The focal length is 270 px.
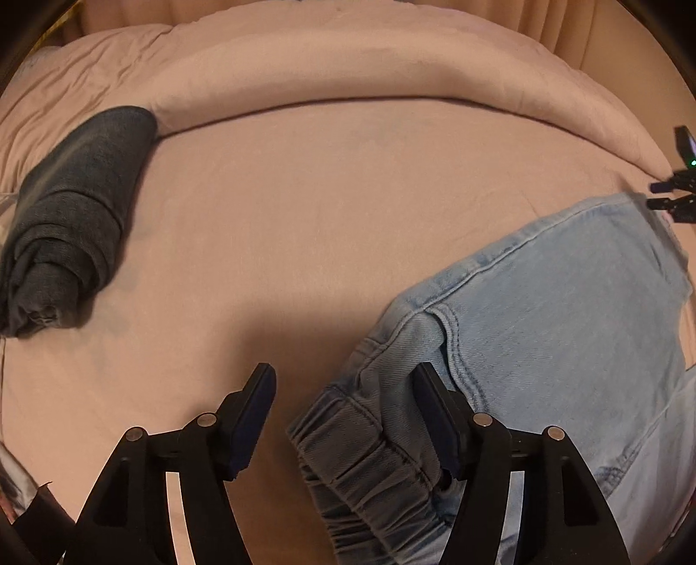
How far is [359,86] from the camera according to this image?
0.682 ft

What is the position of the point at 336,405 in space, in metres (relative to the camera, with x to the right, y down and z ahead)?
(-0.004, 0.051, 0.116)

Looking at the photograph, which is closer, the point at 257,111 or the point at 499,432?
the point at 499,432

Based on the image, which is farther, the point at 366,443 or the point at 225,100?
the point at 225,100

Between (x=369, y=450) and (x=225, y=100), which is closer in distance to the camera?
(x=369, y=450)

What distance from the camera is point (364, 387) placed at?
0.12 meters

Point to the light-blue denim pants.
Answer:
(565, 326)

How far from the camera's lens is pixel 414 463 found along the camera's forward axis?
102 millimetres

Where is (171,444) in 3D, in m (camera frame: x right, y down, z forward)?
(-0.057, 0.049, 0.064)

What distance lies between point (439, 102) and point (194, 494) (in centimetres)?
32.9

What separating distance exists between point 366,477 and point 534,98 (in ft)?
1.40

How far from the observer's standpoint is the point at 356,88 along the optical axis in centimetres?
21.0

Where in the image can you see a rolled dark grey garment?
[65,226]

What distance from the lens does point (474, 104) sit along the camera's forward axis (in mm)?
225

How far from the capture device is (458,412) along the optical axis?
8.1cm

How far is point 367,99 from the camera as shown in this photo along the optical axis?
21.4cm

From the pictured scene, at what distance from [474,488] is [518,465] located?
0.03m

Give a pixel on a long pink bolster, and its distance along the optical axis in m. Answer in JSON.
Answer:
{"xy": [348, 65], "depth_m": 0.190}

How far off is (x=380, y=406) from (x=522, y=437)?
0.06 m

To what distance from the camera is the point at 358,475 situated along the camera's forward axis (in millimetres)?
100
